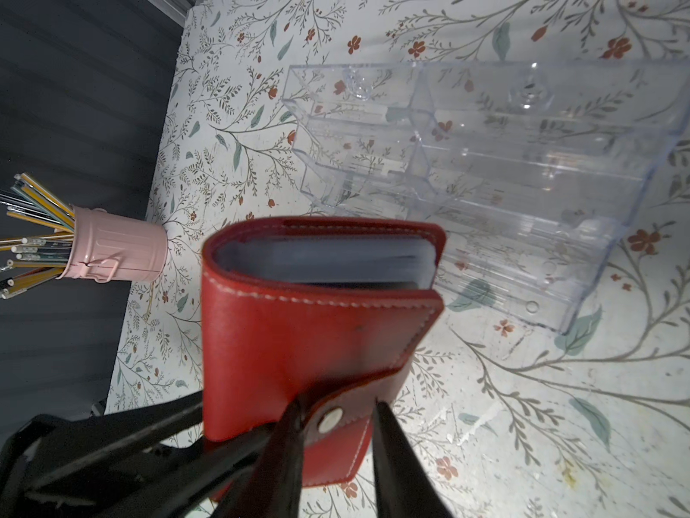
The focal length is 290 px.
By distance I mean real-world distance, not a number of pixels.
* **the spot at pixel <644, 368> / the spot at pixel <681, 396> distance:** 17 millimeters
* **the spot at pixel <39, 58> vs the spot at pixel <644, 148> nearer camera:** The spot at pixel <644, 148>
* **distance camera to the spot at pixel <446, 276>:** 221 millimeters
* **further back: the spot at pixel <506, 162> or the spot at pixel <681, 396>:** The spot at pixel <506, 162>
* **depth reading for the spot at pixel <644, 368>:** 160 millimeters
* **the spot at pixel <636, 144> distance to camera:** 171 millimeters
